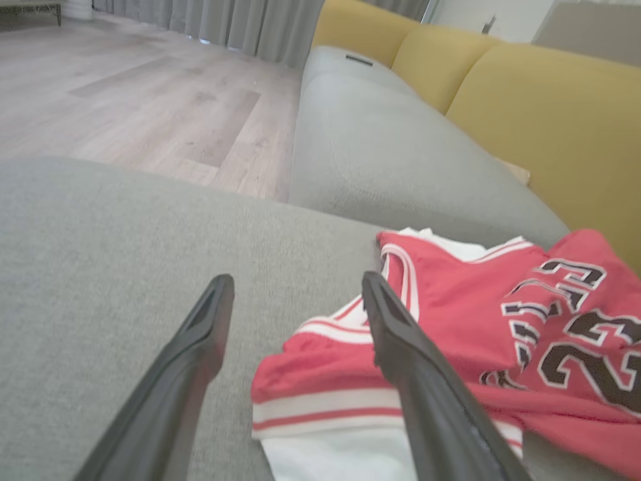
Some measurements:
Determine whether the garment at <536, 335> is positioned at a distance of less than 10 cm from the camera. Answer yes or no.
no

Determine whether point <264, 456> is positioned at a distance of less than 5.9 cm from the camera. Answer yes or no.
no

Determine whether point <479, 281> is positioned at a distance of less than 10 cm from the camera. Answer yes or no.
no

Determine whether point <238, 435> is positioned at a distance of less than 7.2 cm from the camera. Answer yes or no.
no

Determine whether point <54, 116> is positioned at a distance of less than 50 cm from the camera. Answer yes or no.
no

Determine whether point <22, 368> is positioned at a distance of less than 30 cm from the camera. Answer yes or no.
yes

